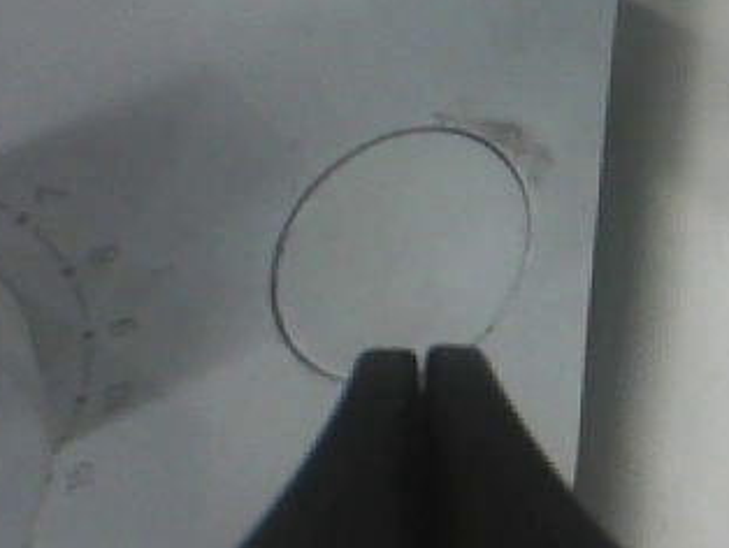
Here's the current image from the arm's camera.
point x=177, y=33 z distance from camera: 12 centimetres.
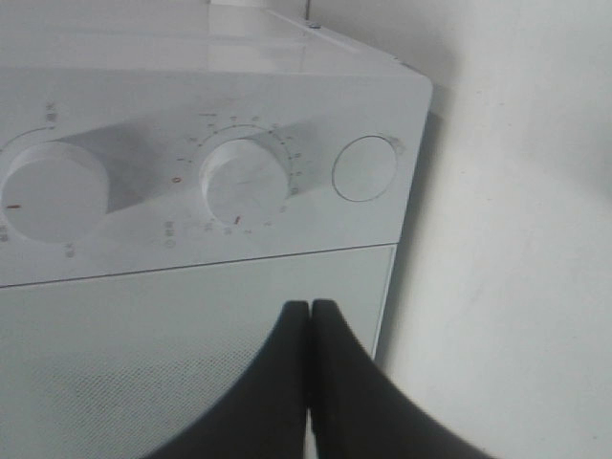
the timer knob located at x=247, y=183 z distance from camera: 20 centimetres.
